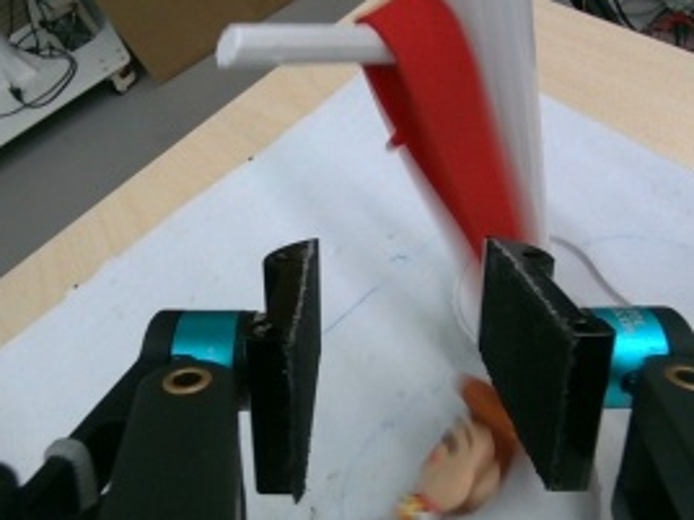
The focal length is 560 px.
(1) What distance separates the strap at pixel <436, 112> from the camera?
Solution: 4.8 inches.
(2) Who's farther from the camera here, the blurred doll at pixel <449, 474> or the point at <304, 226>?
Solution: The point at <304, 226>.
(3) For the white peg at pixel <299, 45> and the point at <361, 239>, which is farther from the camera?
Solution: The point at <361, 239>.
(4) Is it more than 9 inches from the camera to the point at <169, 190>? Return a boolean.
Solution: True
